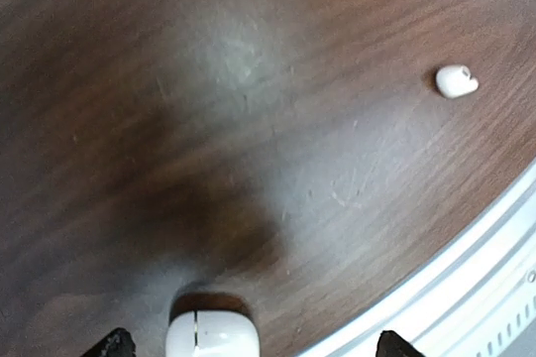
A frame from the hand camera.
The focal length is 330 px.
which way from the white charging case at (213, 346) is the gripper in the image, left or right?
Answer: right
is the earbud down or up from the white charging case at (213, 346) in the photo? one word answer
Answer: up
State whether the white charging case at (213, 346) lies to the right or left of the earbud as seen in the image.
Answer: left
